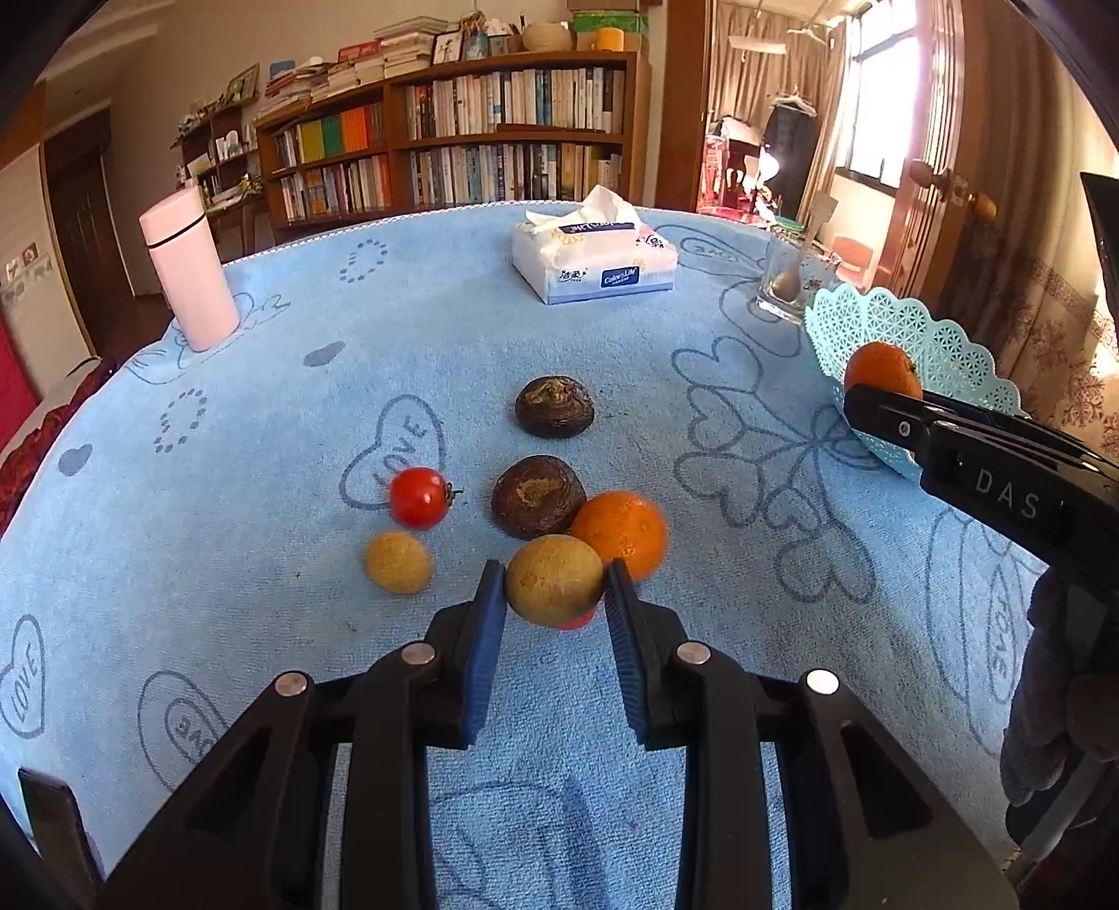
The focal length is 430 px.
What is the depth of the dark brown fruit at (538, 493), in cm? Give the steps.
Physical span ≈ 4.0 cm
Edges: (513, 536), (560, 459)
Span in pixels = √((560 - 513)² + (536 - 459)²) = 90 px
Depth = focal length × physical span / span in pixels = 430 × 4.0 / 90 = 19.1 cm
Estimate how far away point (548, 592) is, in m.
0.11
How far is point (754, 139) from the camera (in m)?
3.18
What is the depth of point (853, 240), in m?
2.05
